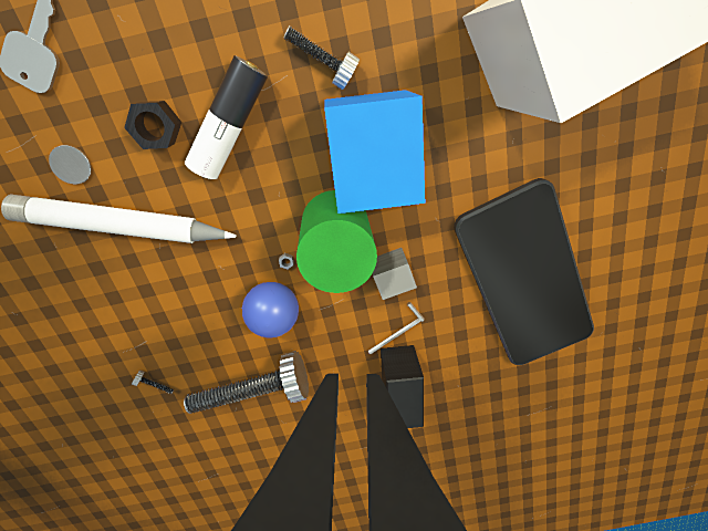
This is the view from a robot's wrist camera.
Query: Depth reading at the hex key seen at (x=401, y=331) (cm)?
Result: approx. 33.5 cm
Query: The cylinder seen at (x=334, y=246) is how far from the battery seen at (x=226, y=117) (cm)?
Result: approx. 9.7 cm
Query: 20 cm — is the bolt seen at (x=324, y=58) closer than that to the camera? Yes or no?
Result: no
